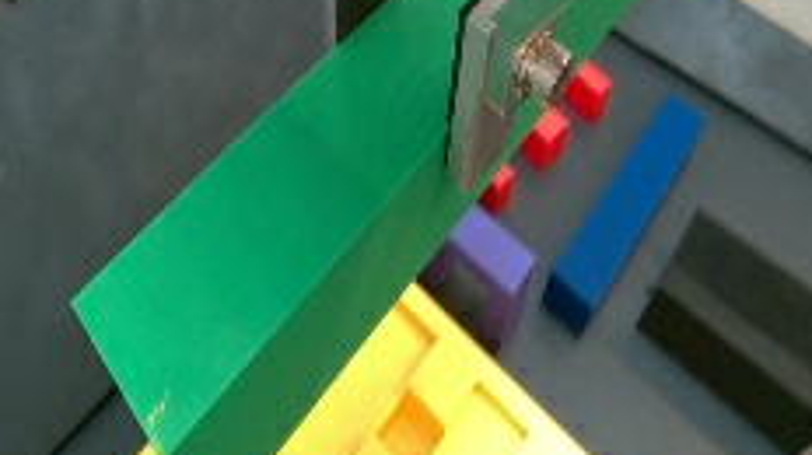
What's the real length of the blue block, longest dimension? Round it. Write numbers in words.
twenty centimetres
